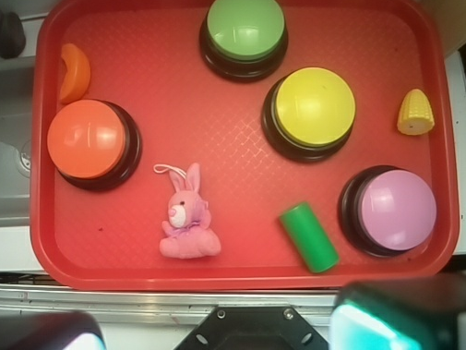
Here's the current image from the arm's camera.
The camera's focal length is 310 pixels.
> Find the real distance, not the image one, between the orange button at pixel (86,143) and the tray at pixel (94,239). (in cm)
9.2
> Is the orange button at pixel (86,143) more than 10 cm wide, edge to edge? Answer yes or no.
No
> please estimate depth for the orange button at pixel (86,143)
(in cm)
26.4
